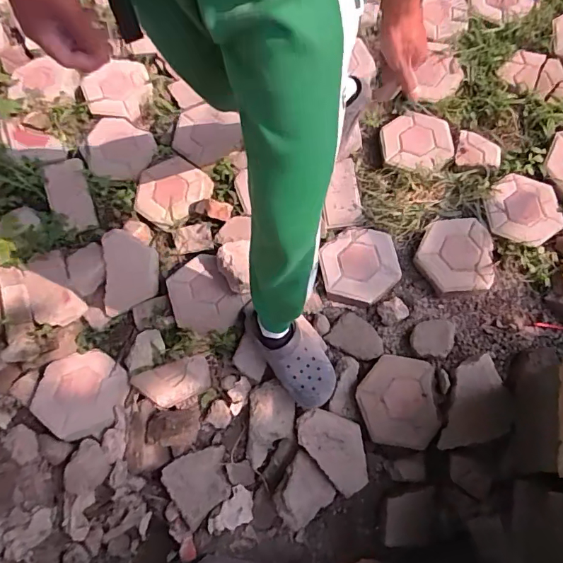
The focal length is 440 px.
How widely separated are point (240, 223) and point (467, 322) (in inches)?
25.93

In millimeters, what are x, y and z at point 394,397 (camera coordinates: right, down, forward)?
(261, 262, 983)

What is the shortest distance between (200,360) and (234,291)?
0.189 meters

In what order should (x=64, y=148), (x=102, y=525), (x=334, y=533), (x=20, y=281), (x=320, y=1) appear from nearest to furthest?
(x=320, y=1)
(x=334, y=533)
(x=102, y=525)
(x=20, y=281)
(x=64, y=148)

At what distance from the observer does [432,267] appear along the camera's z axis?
1049 mm

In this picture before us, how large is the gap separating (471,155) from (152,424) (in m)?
1.064

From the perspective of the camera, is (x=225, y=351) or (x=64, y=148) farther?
(x=64, y=148)

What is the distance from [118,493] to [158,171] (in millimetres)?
833

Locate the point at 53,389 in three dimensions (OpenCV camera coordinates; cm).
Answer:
(-53.0, 25.6, 114.1)

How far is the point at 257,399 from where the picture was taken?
1.040 metres

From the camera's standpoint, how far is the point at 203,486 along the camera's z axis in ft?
3.419

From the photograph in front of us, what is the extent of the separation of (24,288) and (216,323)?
0.502 m

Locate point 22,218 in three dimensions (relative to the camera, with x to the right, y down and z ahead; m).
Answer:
(-0.686, -0.170, 1.302)

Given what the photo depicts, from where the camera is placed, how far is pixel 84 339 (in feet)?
3.930

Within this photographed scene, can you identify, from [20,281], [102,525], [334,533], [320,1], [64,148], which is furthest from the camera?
[64,148]

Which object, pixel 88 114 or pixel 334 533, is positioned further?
pixel 88 114

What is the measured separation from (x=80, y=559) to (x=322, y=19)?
1178 mm

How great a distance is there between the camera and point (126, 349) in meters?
1.196

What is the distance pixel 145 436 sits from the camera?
1.094 m

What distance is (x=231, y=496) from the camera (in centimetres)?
103.2

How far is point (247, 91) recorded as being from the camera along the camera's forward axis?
507 mm

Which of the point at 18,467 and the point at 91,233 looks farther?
the point at 91,233

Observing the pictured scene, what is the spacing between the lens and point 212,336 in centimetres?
114.3
